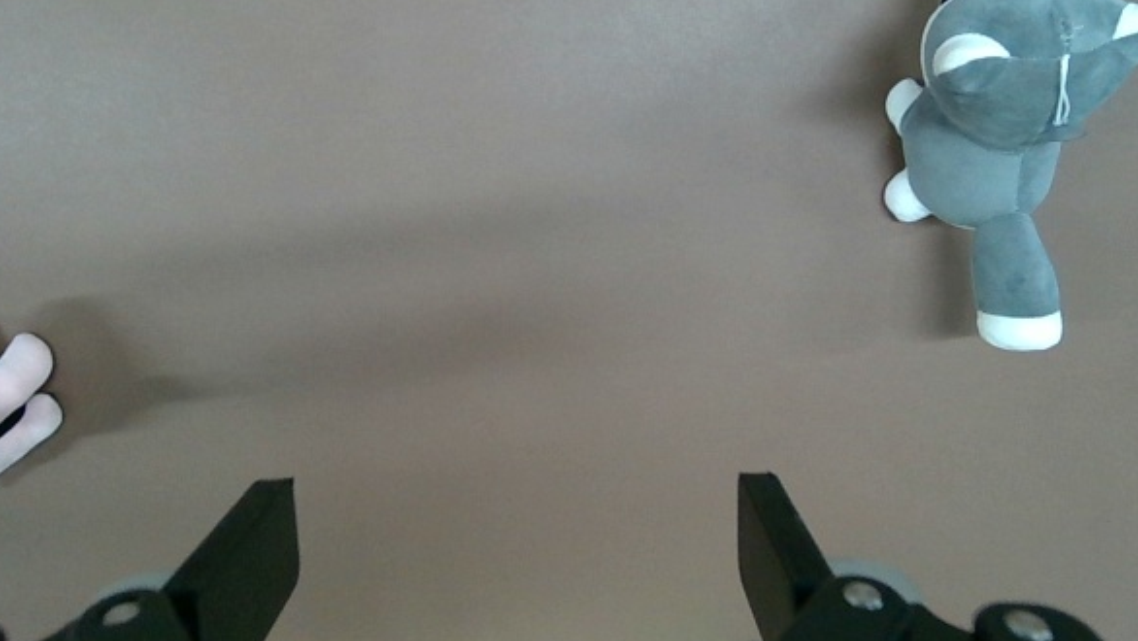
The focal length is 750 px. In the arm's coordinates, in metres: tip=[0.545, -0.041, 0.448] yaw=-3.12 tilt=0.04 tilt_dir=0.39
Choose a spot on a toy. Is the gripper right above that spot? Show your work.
Toy: at (1026, 45)
Going straight down, the gripper lands at: (571, 215)
Offset right in the image ~ 0.271 m
Offset up in the image ~ 0.119 m
Image right, in the arm's axes = (cos(yaw), sin(yaw)) = (cos(-3.12), sin(-3.12)) = (-1.000, -0.022)
Image up, in the arm's axes = (-sin(yaw), cos(yaw)) = (0.022, -1.000)
Move = offset right * image right + offset up * image up = 0.271 * (-1.000, -0.022) + 0.119 * (0.022, -1.000) = (-0.268, -0.125) m
Goal = tip + move = (0.545, -0.041) + (-0.268, -0.125) = (0.277, -0.166) m
Distance to move = sqrt((-0.268)**2 + (-0.125)**2) = 0.296 m
Lined up (within 0.02 m)? 0.296 >= 0.02, so no
